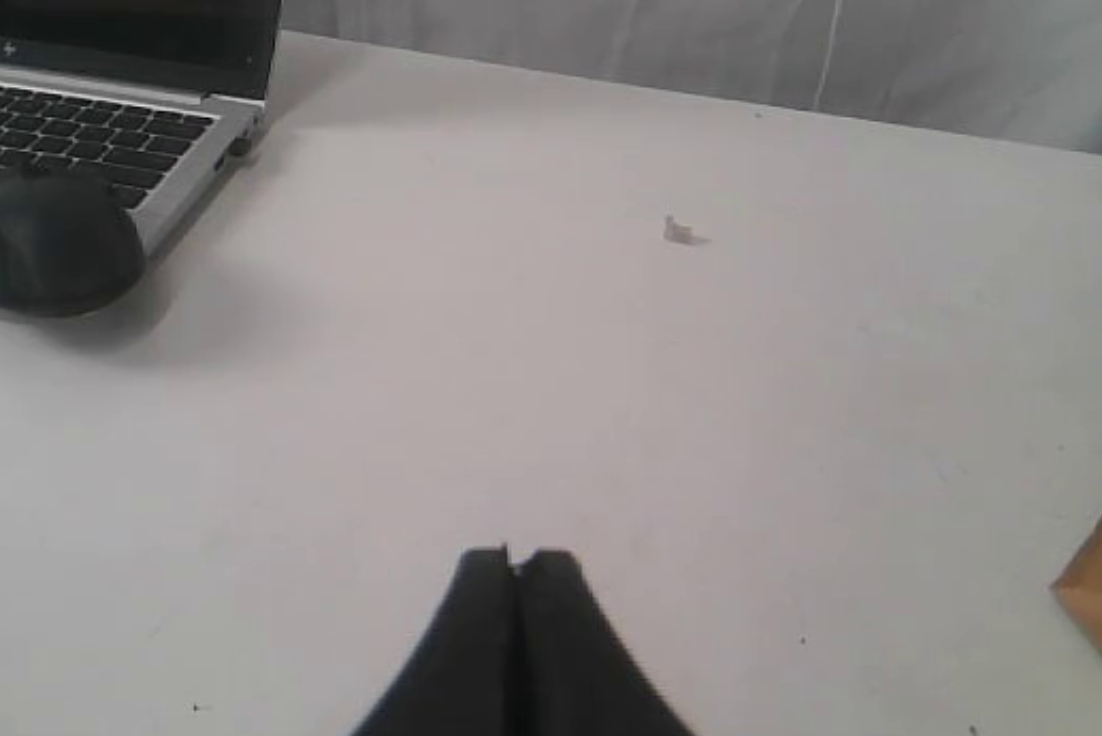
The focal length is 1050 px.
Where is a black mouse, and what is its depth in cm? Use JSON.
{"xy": [52, 242], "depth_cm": 42.1}
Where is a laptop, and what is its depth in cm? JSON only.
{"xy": [37, 52], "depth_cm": 61.5}
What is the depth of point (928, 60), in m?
0.77
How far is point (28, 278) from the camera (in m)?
0.42
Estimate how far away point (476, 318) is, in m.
0.48
